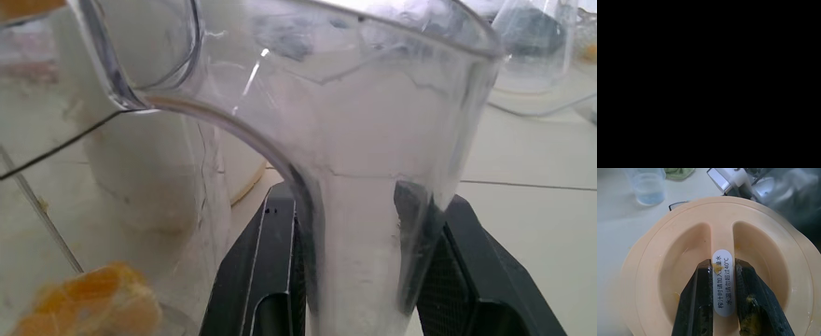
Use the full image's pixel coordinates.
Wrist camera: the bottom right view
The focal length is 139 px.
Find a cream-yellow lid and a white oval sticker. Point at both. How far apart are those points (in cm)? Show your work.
Cream-yellow lid: at (649, 272), depth ≈ 9.2 cm
White oval sticker: at (723, 281), depth ≈ 7.9 cm
Difference in the image plane ≈ 4.8 cm
Depth difference = 9.2 - 7.9 = 1.3 cm
Total distance = sqrt(difference in the image plane^2 + depth difference^2) = sqrt(4.8^2 + 1.3^2) = 5.0 cm
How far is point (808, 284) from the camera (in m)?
0.090
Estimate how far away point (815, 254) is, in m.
0.096
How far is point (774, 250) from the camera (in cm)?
10.2
